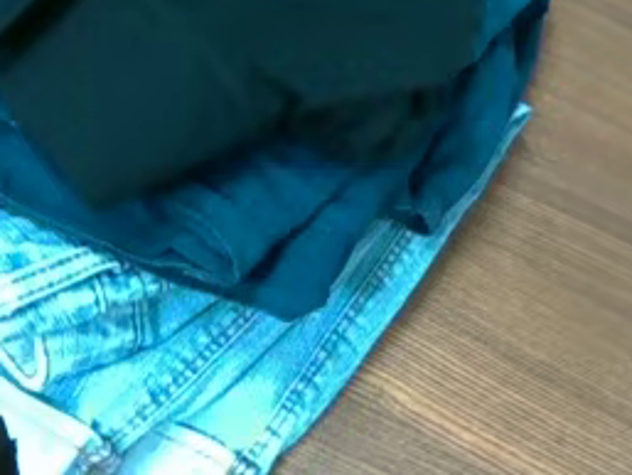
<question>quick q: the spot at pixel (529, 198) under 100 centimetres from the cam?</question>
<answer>Yes.</answer>
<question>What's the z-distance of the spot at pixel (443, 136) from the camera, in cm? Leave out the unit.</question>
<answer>35.2</answer>
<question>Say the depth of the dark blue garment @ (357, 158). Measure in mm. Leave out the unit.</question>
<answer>304</answer>
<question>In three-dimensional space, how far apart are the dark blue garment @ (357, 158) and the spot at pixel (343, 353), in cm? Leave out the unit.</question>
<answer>9.7</answer>
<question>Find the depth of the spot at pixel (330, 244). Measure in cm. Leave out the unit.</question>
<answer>30.1</answer>
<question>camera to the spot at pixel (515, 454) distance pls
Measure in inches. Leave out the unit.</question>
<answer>14.8</answer>
